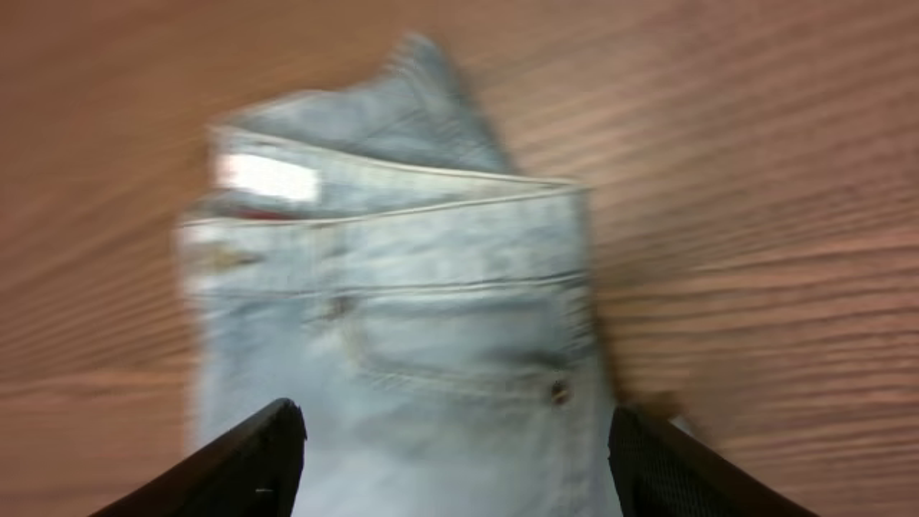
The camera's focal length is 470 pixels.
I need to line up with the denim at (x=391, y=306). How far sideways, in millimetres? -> left 33 millimetres
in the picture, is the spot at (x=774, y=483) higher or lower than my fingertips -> lower
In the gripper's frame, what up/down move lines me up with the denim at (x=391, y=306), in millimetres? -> down 50 millimetres
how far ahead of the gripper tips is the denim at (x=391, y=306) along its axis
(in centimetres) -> 13.3 centimetres
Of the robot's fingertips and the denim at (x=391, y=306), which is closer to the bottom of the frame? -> the robot's fingertips
